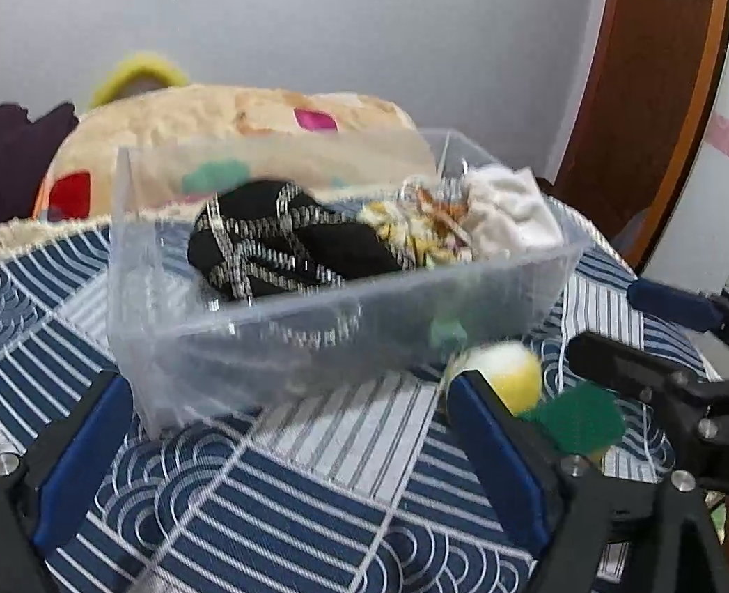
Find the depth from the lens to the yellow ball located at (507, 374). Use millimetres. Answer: approximately 188 mm
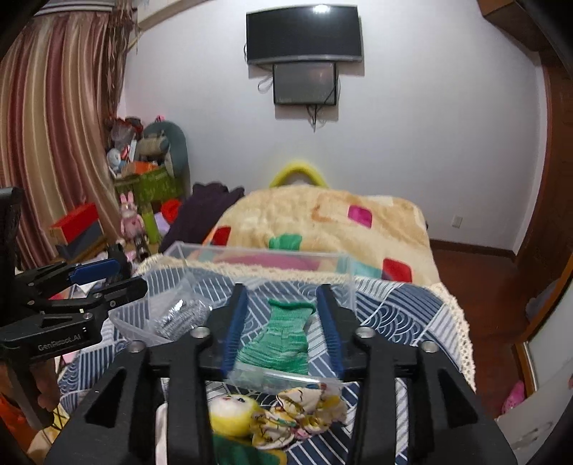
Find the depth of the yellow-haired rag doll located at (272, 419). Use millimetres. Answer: approximately 117 mm
